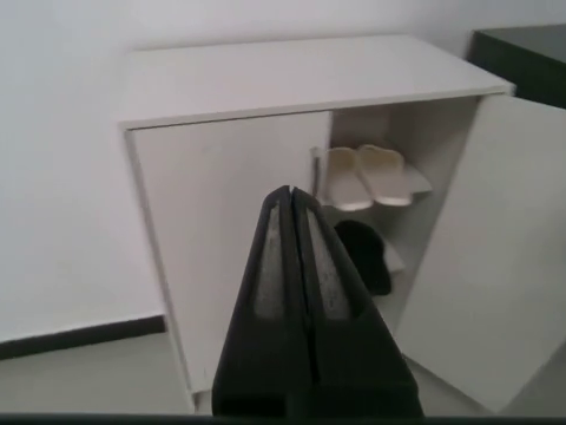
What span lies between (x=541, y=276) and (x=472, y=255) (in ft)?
0.358

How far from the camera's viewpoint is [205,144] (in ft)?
1.611

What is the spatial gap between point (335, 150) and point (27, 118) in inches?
23.11

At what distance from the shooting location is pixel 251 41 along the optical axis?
730mm

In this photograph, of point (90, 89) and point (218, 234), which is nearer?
point (218, 234)

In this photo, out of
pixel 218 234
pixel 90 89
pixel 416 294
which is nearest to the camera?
pixel 218 234

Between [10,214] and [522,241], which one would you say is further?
[10,214]

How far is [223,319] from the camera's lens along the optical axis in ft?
2.377

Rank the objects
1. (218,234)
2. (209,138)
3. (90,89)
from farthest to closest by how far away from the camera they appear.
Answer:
(90,89), (218,234), (209,138)

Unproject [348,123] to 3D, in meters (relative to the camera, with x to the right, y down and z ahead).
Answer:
(0.148, -0.203, 0.901)

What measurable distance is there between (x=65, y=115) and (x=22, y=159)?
0.135 meters

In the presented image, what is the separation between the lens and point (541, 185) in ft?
2.005

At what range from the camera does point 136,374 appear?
3.459 feet

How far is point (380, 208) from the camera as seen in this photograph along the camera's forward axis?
39.31 inches

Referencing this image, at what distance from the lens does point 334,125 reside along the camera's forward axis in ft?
2.904

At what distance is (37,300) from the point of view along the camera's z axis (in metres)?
0.969

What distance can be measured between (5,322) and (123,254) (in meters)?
0.391

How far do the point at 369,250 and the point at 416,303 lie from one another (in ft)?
0.504

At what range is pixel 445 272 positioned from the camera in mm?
793

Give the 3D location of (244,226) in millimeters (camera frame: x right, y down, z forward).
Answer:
(-60, 21, 595)

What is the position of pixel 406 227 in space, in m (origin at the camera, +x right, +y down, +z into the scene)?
(0.275, 0.034, 0.890)

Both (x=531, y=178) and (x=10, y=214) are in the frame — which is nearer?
(x=531, y=178)

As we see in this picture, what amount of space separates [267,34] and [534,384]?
1.198 metres
